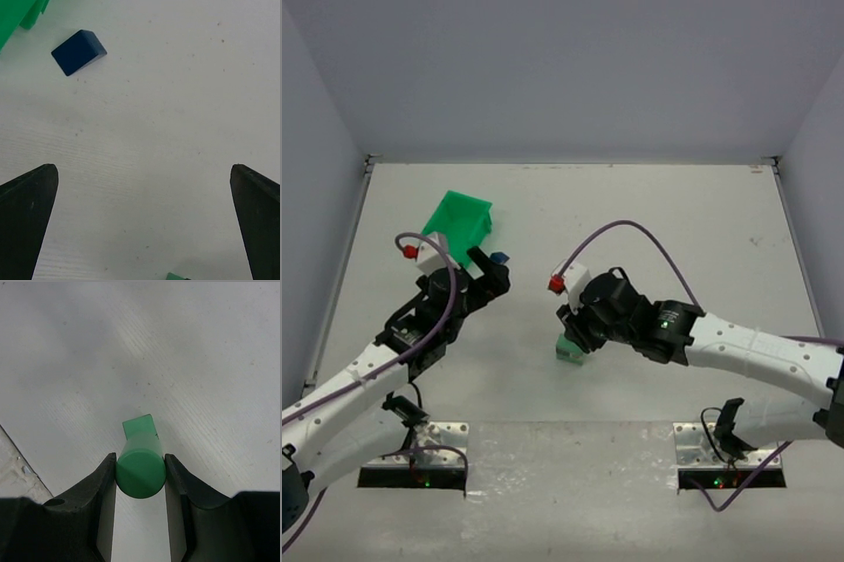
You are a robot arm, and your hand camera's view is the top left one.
For the dark blue roof-shaped block seen at (78, 52), the width is 3.0 cm.
Based on the photo, the length of the dark blue roof-shaped block seen at (78, 52) is estimated at 4.9 cm.
